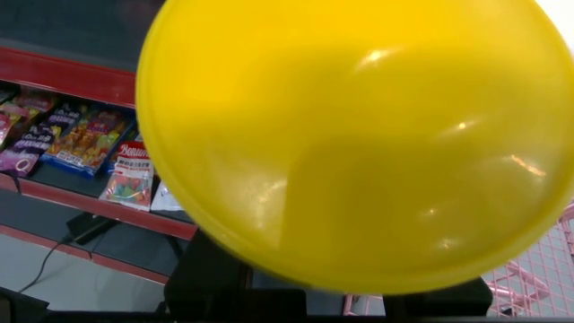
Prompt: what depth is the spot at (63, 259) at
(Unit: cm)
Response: 108.5 cm.

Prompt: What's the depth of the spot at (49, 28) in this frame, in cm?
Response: 36.3 cm.

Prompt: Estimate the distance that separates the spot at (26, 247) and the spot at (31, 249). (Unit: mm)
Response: 26 mm.

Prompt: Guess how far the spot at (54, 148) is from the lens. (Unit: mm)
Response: 742 mm.

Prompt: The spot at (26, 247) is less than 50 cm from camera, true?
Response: Nope.

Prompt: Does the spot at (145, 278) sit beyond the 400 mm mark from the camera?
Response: Yep.

